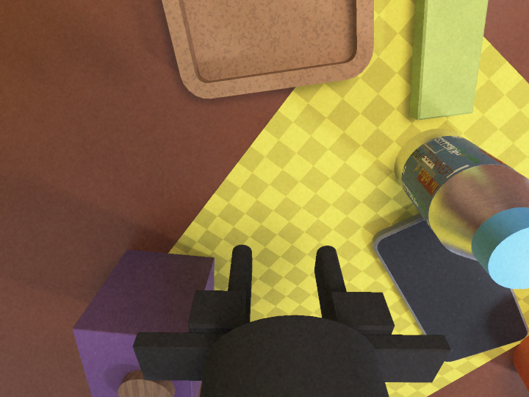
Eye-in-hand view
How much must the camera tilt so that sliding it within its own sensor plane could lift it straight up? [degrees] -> 62°
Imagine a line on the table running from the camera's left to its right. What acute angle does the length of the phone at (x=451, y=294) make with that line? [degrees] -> 58°
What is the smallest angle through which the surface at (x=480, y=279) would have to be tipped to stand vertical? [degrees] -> 90°
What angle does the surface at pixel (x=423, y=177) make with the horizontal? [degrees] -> 90°
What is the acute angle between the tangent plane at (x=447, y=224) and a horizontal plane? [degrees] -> 63°
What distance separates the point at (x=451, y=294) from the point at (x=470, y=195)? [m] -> 0.14 meters
